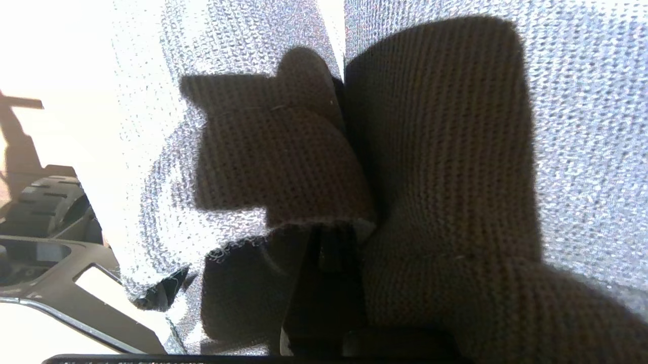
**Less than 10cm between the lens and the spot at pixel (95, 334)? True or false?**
False

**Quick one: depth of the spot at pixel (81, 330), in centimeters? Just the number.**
23.8

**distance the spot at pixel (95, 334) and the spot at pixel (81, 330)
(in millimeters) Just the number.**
10

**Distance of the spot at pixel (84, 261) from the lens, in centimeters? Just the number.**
27.6

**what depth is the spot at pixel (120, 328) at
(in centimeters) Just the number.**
25.2

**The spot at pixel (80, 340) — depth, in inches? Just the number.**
9.4

